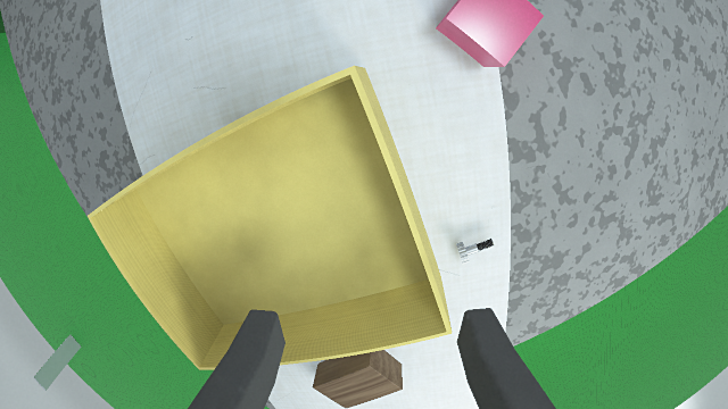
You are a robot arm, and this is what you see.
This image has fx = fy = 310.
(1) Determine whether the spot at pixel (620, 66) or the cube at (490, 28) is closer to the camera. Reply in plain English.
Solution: Checking the spot at pixel (620, 66) against the cube at (490, 28), the one with less depth is the cube at (490, 28).
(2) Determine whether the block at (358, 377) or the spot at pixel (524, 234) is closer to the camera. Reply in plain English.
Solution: Checking the block at (358, 377) against the spot at pixel (524, 234), the one with less depth is the spot at pixel (524, 234).
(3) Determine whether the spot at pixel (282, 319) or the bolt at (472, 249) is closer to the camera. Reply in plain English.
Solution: Checking the spot at pixel (282, 319) against the bolt at (472, 249), the one with less depth is the bolt at (472, 249).
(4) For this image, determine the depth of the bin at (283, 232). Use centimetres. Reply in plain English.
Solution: The bin at (283, 232) sits 21.1 cm from the camera.
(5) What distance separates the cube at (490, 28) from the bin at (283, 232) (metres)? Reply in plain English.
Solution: The actual distance between the cube at (490, 28) and the bin at (283, 232) is close to 0.176 m.
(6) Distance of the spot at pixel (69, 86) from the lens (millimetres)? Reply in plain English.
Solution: The z-distance from the camera to the spot at pixel (69, 86) is 178 mm.
